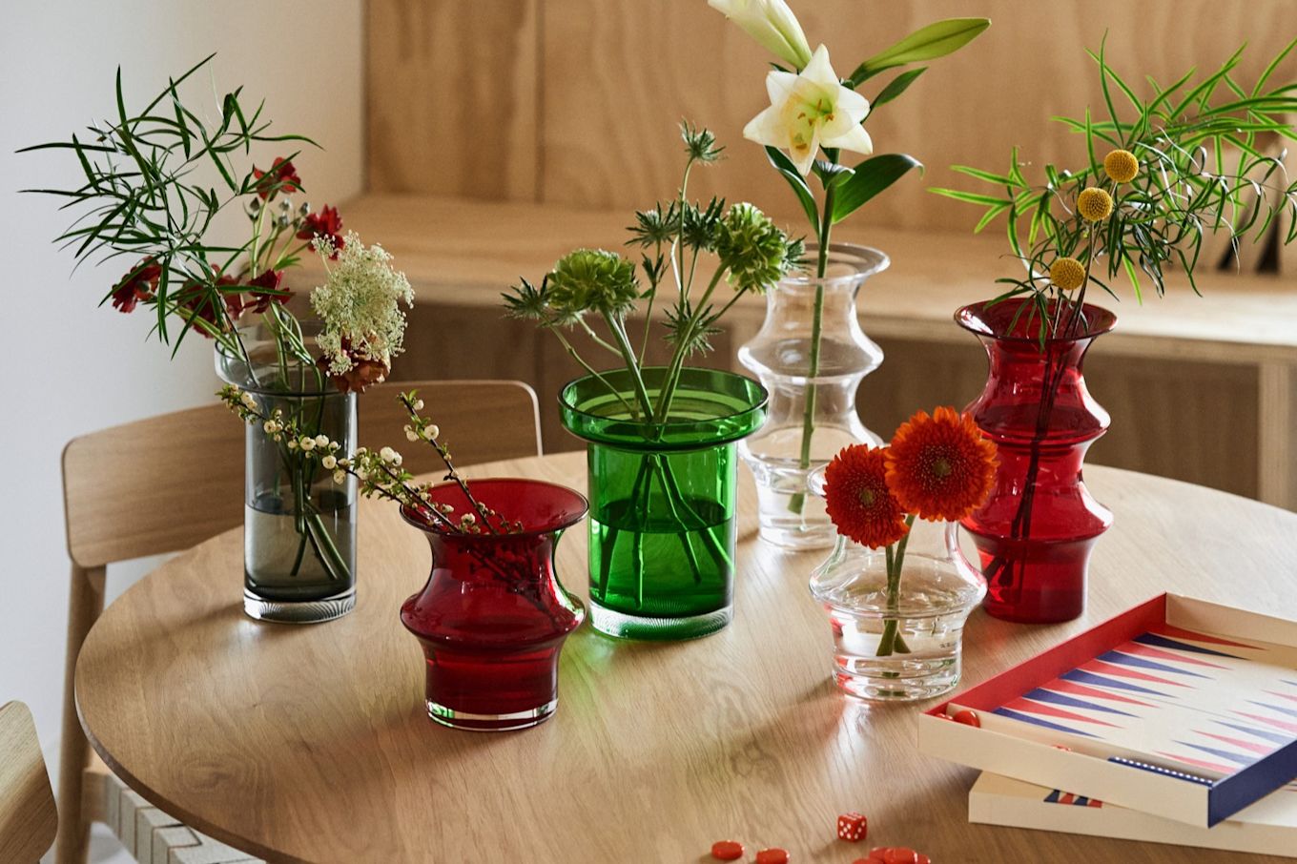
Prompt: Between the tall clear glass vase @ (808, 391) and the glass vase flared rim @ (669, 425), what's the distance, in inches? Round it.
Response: 10

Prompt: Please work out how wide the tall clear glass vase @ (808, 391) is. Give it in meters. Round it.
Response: 0.10

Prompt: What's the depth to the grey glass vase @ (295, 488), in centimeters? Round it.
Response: 175

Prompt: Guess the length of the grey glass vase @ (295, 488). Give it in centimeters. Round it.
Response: 22

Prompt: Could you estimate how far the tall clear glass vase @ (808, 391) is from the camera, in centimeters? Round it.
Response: 191

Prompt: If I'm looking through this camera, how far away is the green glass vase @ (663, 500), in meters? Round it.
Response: 1.72

